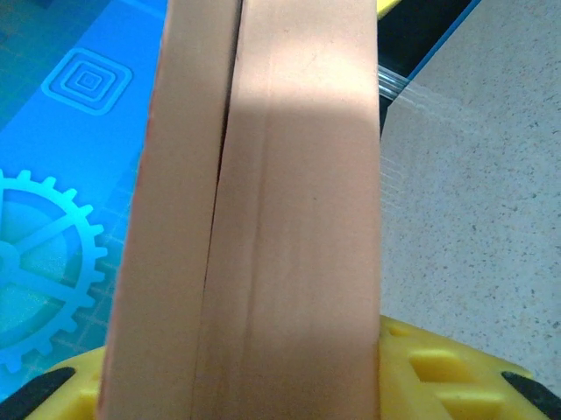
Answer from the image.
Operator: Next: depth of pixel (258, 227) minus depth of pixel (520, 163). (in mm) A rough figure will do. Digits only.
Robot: -219
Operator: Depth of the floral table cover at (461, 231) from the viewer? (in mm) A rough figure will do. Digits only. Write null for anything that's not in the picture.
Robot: null
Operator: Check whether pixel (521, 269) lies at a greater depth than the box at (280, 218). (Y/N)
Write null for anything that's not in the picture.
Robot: Y
